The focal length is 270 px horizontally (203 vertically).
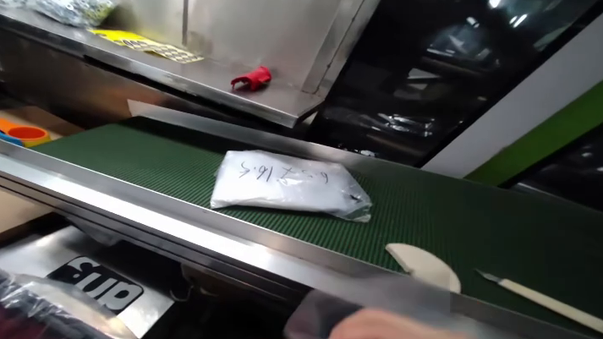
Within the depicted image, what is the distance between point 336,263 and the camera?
303 mm

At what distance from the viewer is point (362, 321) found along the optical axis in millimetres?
155

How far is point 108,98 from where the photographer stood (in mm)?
712

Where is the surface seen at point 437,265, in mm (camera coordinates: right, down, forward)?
(162, 153, 332)

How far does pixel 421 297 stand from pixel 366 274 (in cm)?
6.1

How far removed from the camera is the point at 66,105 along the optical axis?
0.780m

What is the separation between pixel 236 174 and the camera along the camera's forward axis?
419mm

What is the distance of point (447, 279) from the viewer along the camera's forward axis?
1.039 ft

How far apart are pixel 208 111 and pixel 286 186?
363mm

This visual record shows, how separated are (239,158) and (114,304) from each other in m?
0.404

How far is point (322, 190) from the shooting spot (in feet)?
1.407

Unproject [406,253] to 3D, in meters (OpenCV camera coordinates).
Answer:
(0.131, 0.140, 0.342)

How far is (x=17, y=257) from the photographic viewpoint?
1.315ft

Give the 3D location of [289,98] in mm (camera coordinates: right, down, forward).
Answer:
(-25, -171, 538)

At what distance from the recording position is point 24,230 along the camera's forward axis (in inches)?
17.23
